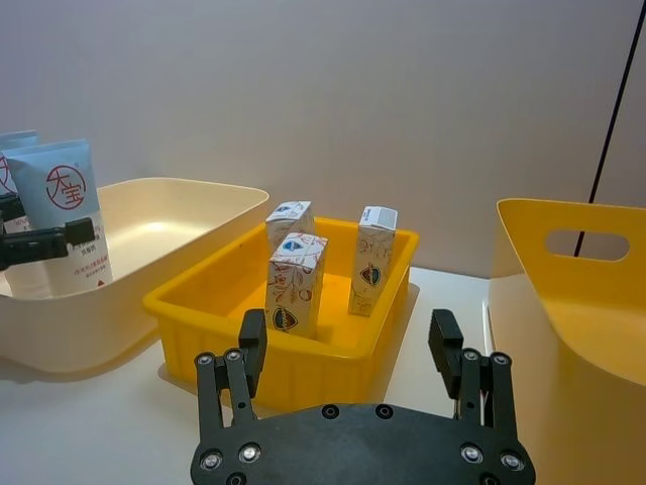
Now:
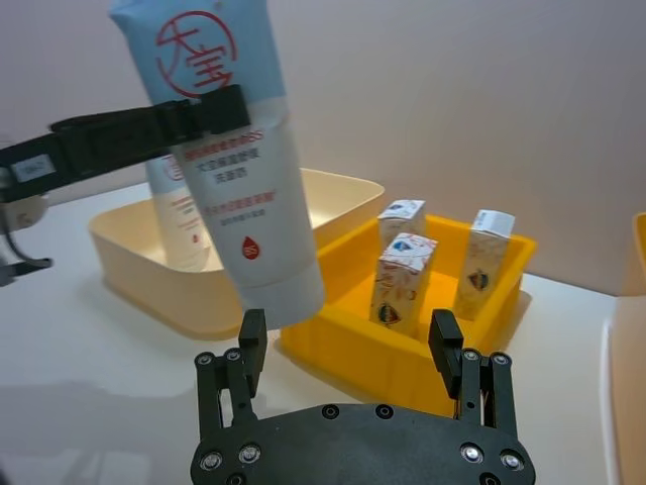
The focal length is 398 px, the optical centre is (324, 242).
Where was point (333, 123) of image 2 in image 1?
[210, 128]
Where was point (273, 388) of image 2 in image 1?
[159, 423]
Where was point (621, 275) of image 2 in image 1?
[489, 259]
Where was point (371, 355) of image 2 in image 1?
[270, 365]
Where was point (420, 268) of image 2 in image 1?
[313, 266]
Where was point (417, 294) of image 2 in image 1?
[312, 294]
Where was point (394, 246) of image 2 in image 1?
[284, 246]
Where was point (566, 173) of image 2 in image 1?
[437, 169]
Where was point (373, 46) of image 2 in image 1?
[247, 47]
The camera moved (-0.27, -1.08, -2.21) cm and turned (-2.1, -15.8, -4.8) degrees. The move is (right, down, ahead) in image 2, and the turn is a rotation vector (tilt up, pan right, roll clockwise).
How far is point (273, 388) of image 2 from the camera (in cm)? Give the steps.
Same point in image 1: (159, 423)
Lens distortion: small
Corrected for the turn = (159, 423) rotated by (2.1, 15.8, 4.8) degrees = (266, 384)
Shift in x = 266 - 273 = -7 px, too small to triangulate
Estimated depth ~ 33.1 cm
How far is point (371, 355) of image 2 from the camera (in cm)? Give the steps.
Same point in image 1: (270, 365)
Lens distortion: small
Corrected for the turn = (270, 365) rotated by (2.1, 15.8, 4.8) degrees = (371, 349)
Shift in y = 349 - 355 = -6 px, too small to triangulate
Estimated depth ~ 29.7 cm
